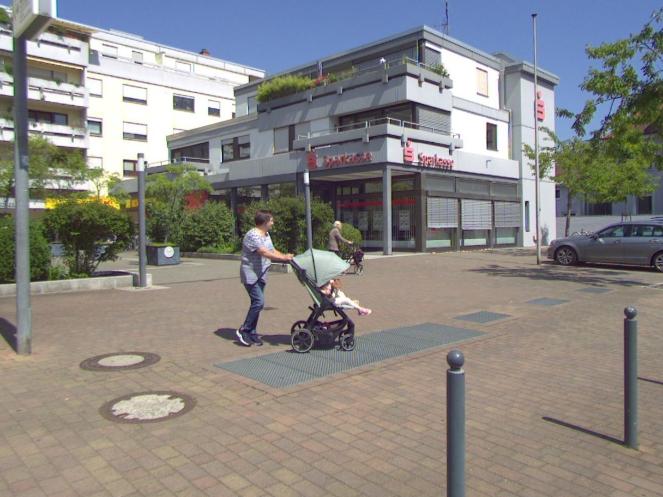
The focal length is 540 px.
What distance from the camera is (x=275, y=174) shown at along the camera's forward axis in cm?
2505

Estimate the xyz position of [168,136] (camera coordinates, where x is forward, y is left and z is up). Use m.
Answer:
(35.54, 10.94, 7.23)

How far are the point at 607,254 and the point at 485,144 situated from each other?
446 inches

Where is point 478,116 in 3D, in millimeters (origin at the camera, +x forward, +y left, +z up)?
(26510, -7215, 6220)

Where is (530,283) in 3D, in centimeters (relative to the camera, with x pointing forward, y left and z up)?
(1281, -462, -76)

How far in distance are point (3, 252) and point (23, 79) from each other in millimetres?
6594

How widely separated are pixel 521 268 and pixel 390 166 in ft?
22.0

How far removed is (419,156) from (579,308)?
43.8 feet

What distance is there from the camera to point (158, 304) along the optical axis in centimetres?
918

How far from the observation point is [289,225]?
17077 mm

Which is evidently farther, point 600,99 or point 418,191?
point 418,191

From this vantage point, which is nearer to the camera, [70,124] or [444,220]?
[444,220]

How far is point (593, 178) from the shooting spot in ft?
70.6

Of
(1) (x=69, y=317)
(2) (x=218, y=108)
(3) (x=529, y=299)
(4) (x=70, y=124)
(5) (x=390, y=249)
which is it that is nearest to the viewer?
(1) (x=69, y=317)

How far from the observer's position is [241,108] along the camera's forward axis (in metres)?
33.3

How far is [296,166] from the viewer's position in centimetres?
2413

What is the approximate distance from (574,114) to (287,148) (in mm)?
16425

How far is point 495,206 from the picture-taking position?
27308 millimetres

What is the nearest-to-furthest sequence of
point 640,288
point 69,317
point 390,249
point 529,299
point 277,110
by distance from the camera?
point 69,317 < point 529,299 < point 640,288 < point 390,249 < point 277,110

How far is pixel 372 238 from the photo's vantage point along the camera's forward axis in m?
26.7

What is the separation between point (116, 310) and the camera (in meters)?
8.65

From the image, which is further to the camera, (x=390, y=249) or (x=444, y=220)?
(x=444, y=220)

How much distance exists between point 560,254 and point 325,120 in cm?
1249
